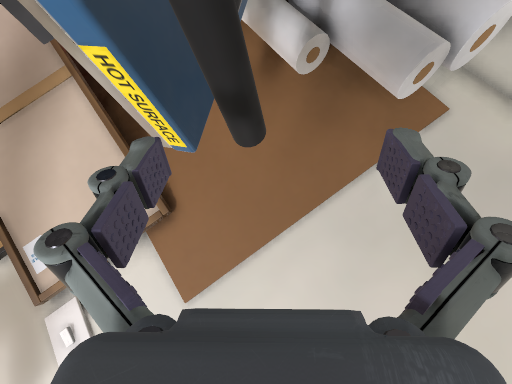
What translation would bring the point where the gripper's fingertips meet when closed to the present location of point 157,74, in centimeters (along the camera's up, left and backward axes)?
(7.3, 8.6, -8.2)

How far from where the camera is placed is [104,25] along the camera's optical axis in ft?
0.544

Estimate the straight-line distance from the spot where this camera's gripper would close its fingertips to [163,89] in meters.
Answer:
0.142

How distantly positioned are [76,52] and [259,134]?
144 millimetres

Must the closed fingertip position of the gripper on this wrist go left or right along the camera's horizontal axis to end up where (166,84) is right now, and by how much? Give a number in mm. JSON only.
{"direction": "left", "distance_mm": 83}

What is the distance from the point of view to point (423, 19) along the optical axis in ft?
1.343

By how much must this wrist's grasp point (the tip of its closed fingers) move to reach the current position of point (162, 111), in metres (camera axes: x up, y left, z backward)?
(0.049, 0.088, -0.100)

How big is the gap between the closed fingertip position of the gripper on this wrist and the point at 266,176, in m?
0.382

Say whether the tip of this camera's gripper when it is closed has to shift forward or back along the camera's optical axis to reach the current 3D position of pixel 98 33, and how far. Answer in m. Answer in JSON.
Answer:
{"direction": "forward", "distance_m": 0.028}

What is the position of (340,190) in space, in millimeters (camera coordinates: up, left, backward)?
(3, -152, -496)

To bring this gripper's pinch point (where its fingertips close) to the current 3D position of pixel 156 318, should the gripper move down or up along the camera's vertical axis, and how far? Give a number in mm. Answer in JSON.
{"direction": "down", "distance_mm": 50}

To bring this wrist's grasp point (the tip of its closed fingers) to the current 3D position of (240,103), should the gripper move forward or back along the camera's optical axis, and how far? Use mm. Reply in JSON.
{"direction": "forward", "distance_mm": 57}

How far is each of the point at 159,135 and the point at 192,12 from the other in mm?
175

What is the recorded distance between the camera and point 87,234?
0.090 meters

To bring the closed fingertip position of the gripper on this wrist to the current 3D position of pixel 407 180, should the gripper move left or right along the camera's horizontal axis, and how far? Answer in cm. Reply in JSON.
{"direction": "right", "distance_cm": 5.4}

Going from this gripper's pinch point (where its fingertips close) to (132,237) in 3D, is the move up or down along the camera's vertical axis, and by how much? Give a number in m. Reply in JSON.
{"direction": "down", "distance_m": 0.038}

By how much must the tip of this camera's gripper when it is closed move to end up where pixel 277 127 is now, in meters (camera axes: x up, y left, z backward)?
(0.108, -0.035, -0.410)

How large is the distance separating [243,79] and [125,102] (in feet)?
0.401

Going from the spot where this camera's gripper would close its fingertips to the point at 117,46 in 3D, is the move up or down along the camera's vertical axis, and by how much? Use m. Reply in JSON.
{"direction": "up", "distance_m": 0.073}

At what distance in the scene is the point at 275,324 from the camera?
5.4cm
